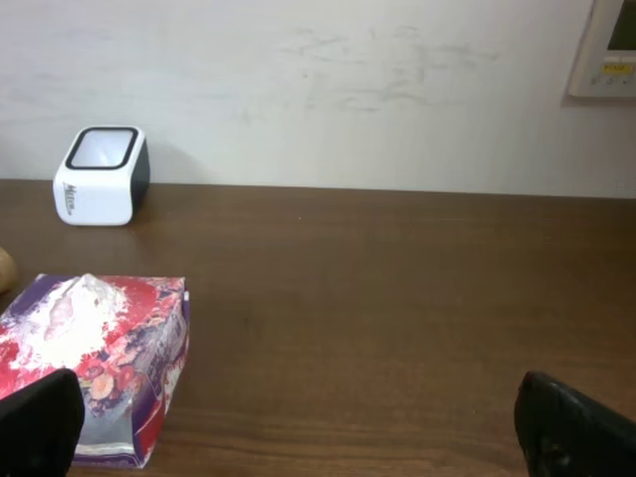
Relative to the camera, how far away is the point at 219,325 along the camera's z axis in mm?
365

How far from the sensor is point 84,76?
551 millimetres

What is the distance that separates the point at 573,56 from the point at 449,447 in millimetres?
506

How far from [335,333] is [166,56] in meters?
0.419

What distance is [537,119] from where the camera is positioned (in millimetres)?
589

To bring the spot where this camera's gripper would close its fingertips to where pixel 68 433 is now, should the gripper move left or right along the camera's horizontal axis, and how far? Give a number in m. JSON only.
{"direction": "left", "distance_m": 0.047}

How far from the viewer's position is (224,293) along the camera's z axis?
404mm

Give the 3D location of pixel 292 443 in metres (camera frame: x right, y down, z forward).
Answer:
(-0.017, 0.130, 0.272)

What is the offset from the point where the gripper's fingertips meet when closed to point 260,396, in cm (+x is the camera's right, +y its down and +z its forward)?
(-3.5, 7.7, 20.7)

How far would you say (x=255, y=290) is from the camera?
0.409m

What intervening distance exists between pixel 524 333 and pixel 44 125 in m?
0.646

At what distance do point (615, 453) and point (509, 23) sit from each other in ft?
1.889

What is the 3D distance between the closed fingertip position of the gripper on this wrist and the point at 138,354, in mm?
194

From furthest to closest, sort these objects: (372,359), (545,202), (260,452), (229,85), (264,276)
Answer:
(545,202) → (229,85) → (264,276) → (372,359) → (260,452)

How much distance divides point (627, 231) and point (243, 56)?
1.753ft

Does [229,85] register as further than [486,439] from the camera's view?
Yes

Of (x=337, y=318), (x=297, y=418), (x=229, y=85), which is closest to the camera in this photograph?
(x=297, y=418)

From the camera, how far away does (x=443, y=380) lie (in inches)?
12.80

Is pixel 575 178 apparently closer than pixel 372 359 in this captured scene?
No

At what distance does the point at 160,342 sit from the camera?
0.270 metres

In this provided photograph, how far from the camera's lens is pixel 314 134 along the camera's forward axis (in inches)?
23.47

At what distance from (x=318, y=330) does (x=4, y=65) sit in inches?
21.58

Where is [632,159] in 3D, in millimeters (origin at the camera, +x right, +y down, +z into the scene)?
(437, -110, 619)

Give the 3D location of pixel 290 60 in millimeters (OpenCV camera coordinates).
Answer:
(-35, -228, 547)

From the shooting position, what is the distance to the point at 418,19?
1.722 feet

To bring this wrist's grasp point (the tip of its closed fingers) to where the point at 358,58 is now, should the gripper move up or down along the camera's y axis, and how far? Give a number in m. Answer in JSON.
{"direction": "up", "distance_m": 0.262}

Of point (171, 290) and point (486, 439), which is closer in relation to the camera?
point (486, 439)
